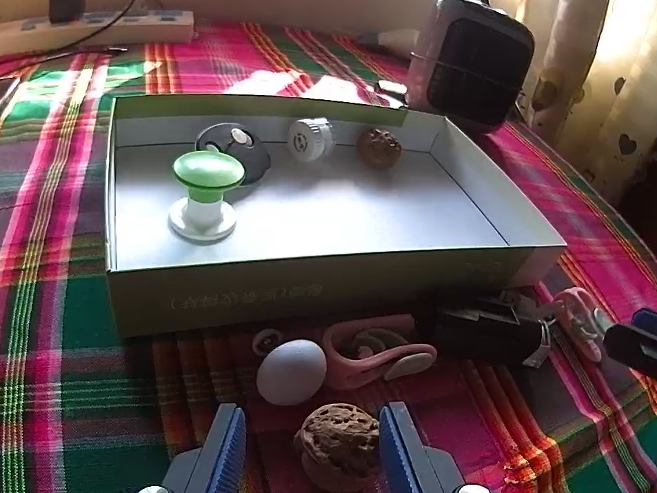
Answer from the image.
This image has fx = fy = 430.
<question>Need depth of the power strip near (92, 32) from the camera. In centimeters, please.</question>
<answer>34.2</answer>
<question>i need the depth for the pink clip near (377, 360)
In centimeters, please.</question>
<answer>15.4</answer>
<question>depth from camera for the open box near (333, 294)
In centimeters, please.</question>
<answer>17.1</answer>
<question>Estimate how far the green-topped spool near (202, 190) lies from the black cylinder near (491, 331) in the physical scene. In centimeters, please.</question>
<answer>14.1</answer>
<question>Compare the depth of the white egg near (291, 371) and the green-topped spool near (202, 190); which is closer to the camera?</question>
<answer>white egg</answer>
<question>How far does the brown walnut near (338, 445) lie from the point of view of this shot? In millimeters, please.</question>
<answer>122</answer>
